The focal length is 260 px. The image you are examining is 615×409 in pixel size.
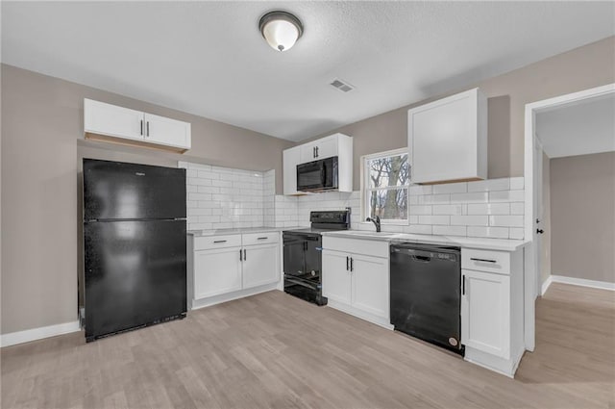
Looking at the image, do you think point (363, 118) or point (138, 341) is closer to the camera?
point (138, 341)

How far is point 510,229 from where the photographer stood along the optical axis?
232cm

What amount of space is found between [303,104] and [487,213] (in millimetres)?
2243

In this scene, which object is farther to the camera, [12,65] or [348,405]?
[12,65]

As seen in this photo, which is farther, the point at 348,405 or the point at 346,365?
the point at 346,365

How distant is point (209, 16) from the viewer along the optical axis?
5.64 ft

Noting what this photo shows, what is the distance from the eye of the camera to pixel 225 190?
407cm

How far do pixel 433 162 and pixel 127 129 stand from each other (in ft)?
9.99

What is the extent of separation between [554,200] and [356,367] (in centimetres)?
497

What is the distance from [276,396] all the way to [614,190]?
5753 millimetres

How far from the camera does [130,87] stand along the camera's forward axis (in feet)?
8.69

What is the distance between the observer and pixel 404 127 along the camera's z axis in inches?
124

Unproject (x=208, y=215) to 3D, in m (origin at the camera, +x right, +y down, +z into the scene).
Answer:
(-1.46, 0.15, 3.86)

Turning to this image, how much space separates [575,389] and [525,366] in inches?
11.5

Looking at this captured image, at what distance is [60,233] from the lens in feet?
8.18

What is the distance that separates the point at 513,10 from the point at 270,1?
1.52m

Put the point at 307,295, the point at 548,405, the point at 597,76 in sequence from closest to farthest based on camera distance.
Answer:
the point at 548,405, the point at 597,76, the point at 307,295

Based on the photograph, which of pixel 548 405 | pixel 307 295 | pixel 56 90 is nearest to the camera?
pixel 548 405

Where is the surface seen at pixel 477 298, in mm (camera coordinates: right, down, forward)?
(1277, 709, 1985)

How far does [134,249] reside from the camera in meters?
2.59

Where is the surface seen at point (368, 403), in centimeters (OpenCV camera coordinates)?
(37, 120, 159)

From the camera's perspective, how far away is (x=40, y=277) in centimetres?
240

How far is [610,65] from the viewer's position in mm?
1925
